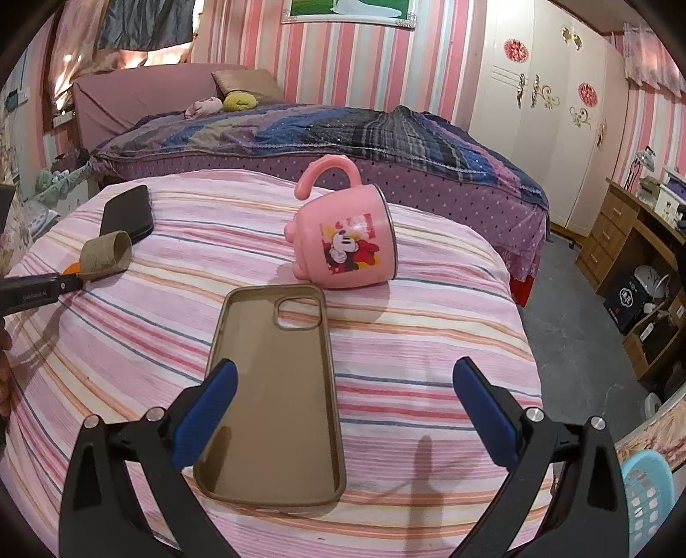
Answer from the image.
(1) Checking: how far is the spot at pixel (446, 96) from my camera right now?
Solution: It's 1.921 meters away.
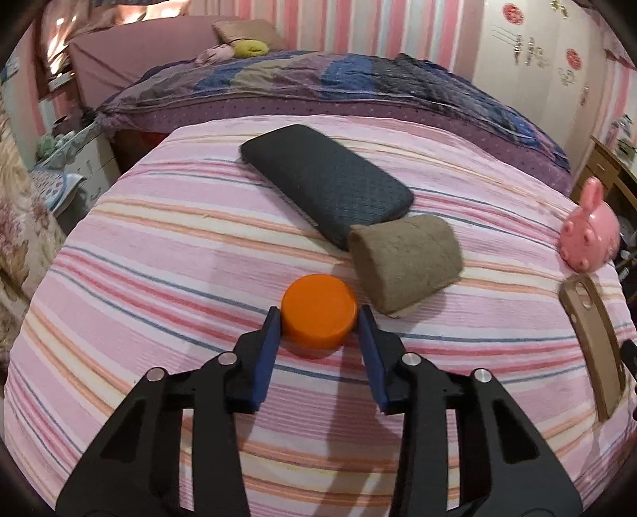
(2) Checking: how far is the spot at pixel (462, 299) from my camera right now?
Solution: It's 0.136 meters away.
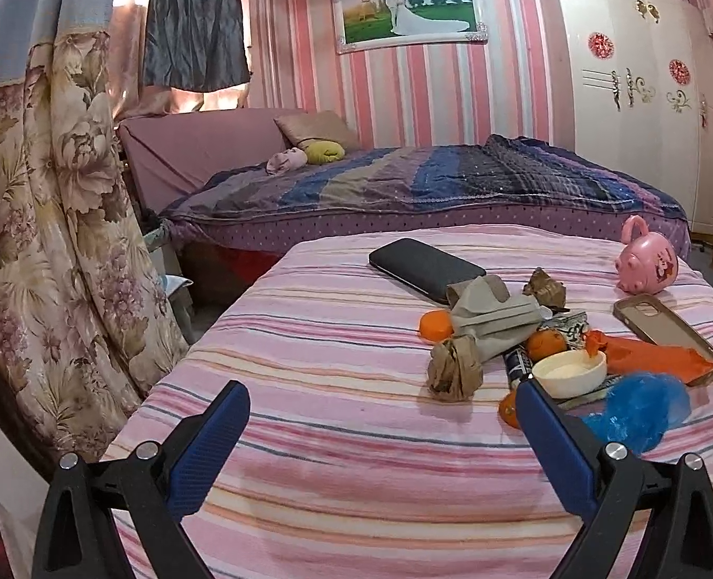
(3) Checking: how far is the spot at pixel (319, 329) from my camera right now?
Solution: It's 0.338 meters away.
